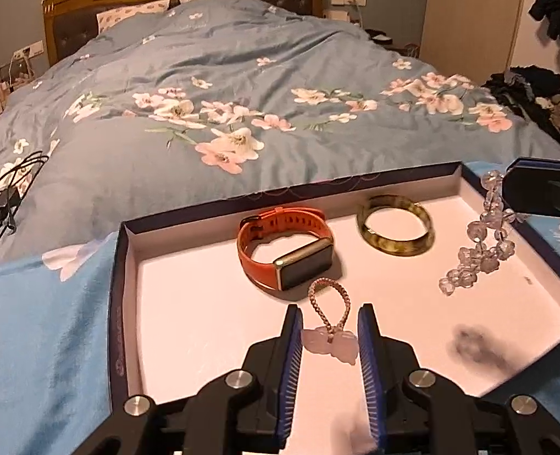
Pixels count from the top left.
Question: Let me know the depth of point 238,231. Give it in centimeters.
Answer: 25.3cm.

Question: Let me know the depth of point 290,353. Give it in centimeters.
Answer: 9.6cm.

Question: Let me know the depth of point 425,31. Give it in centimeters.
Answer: 211.0cm.

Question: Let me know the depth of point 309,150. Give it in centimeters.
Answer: 51.8cm.

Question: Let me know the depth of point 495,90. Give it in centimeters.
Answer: 134.1cm.

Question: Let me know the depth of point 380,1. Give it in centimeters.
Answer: 193.9cm.

